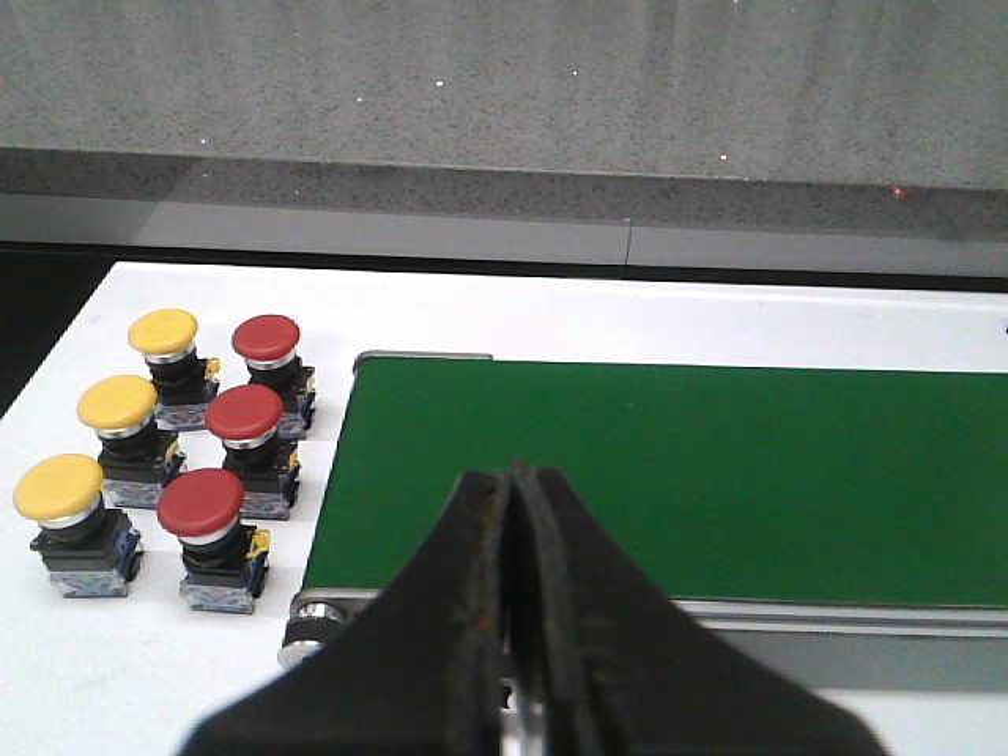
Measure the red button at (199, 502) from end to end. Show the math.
True size ≈ 3.7 cm
Endpoints: (159, 502), (241, 502)
Size in the image = 241 − 159 = 82 px
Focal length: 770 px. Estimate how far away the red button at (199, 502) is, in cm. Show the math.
Distance = focal length × true size / size in the image = 770 × 3.7 / 82 = 34.7 cm
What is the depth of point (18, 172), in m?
0.586
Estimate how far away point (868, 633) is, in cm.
33.4
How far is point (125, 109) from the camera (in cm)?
62.3
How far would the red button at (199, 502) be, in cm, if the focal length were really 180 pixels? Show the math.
Distance = focal length × true size / size in the image = 180 × 3.7 / 82 = 8.1 cm
